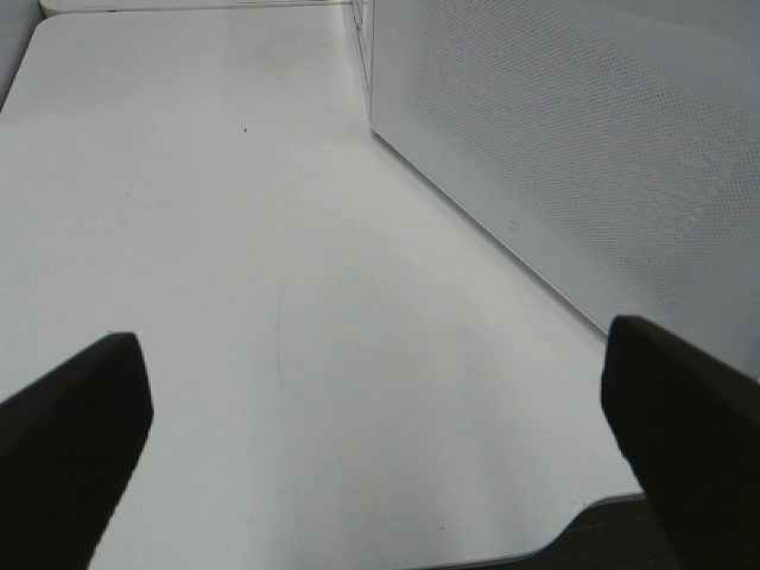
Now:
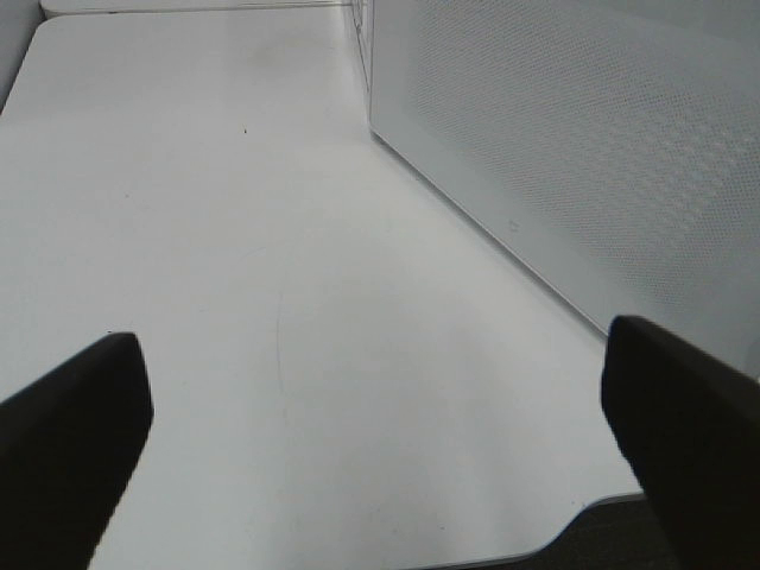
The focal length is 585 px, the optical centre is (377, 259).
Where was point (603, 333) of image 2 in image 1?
[604, 332]
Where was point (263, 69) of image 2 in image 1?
[262, 68]
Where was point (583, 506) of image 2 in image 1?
[584, 506]
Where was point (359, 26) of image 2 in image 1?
[359, 25]
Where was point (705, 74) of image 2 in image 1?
[707, 73]
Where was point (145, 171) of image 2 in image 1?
[144, 170]
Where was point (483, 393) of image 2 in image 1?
[484, 393]
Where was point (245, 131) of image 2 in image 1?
[244, 129]
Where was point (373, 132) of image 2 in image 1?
[373, 131]
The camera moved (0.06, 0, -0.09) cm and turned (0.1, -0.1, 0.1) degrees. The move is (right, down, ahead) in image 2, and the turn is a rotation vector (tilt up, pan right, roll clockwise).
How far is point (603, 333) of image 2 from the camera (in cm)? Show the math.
Match in image 1: (604, 332)
Lens distortion: small
With the camera's turn undone = (604, 332) rotated by (-0.1, 0.1, -0.1) degrees = (605, 333)
Shift in x = 605 - 603 = 2 px, too small to triangulate
Depth ≈ 40.4 cm
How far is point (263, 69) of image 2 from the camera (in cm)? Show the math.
Match in image 1: (262, 68)
Lens distortion: small
With the camera's turn undone = (262, 68) rotated by (-0.1, 0.1, -0.1) degrees = (263, 69)
Shift in x = 263 - 263 = 0 px, too small to triangulate
Depth ≈ 62.1 cm
